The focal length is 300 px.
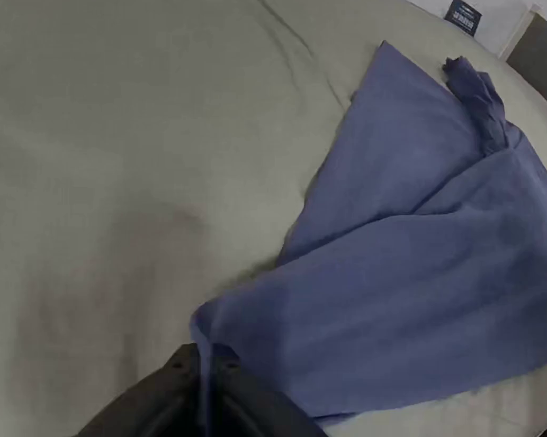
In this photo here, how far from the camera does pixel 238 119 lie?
0.193 meters

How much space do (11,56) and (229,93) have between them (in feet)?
0.653

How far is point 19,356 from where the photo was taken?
3.41 inches

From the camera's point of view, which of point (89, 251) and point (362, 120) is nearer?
point (89, 251)

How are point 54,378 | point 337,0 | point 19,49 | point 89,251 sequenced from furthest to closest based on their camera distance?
1. point 337,0
2. point 19,49
3. point 89,251
4. point 54,378

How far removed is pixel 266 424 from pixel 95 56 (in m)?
0.261

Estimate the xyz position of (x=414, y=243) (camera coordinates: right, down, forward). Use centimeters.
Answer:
(9.9, 1.7, 19.8)

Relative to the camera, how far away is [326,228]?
175 millimetres

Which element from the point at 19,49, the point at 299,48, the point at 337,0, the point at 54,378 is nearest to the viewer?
the point at 54,378

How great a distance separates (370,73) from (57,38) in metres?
0.310

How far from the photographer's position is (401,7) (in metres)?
0.660

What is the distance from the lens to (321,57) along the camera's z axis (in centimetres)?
27.8

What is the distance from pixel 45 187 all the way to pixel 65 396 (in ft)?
0.355

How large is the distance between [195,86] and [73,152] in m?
0.099

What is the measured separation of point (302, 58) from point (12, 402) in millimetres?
328

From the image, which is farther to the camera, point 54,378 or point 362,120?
point 362,120

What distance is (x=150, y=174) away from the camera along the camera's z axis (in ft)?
0.498

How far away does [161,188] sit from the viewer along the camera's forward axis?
150mm

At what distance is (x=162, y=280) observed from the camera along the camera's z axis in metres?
0.127

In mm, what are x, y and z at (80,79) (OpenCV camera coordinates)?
(-135, -104, 171)

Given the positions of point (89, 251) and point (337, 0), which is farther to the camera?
point (337, 0)

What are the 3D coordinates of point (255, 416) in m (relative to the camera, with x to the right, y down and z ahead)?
(-0.002, 0.051, 0.067)

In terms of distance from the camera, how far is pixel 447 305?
7.66 inches
